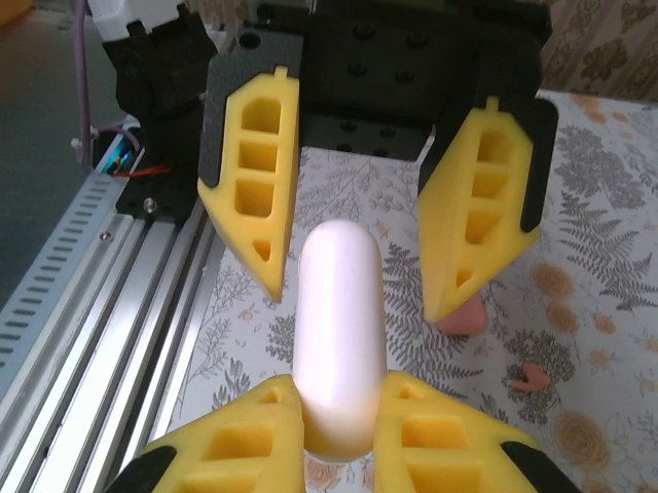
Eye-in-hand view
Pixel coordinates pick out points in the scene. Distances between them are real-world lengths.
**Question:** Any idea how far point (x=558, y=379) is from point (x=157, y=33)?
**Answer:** 17.4 in.

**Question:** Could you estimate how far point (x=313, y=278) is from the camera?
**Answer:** 3.8 in.

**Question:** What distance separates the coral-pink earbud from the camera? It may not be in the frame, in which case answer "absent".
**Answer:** 12.7 in.

